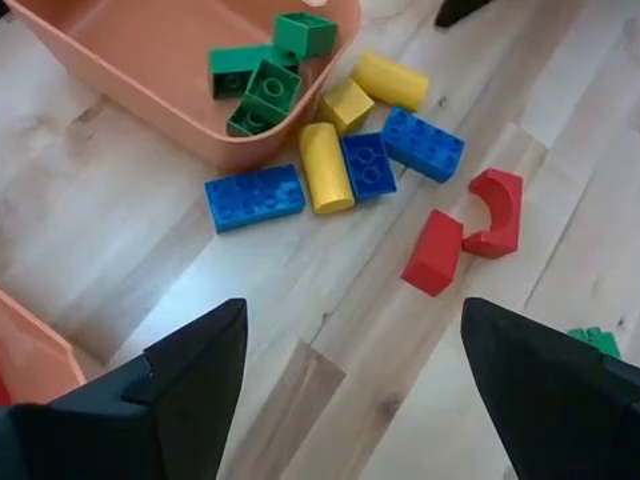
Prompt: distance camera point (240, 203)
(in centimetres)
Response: 29.3 centimetres

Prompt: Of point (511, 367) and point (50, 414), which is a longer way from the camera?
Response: Point (511, 367)

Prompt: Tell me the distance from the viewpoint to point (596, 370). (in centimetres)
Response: 6.7 centimetres

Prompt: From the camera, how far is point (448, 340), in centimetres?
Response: 31.7 centimetres

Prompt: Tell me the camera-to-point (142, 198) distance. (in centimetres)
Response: 30.1 centimetres

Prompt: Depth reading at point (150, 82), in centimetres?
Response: 32.3 centimetres

